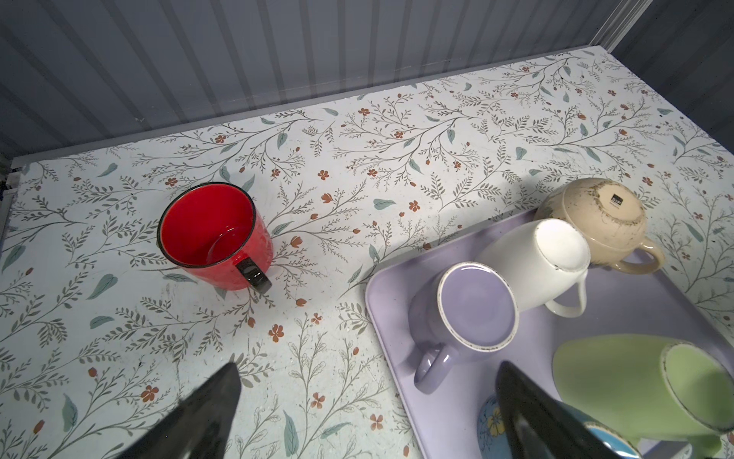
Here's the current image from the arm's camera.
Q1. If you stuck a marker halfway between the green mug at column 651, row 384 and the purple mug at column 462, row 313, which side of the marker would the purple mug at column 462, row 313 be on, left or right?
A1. left

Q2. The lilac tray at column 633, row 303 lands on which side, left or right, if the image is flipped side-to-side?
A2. left

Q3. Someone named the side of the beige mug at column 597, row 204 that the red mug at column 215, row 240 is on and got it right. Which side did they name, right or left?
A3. left

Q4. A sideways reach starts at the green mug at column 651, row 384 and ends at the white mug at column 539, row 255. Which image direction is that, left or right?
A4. left

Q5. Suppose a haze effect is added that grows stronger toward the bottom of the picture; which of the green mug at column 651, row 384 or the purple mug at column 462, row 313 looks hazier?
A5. the green mug

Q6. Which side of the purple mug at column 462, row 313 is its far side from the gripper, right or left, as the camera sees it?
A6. right

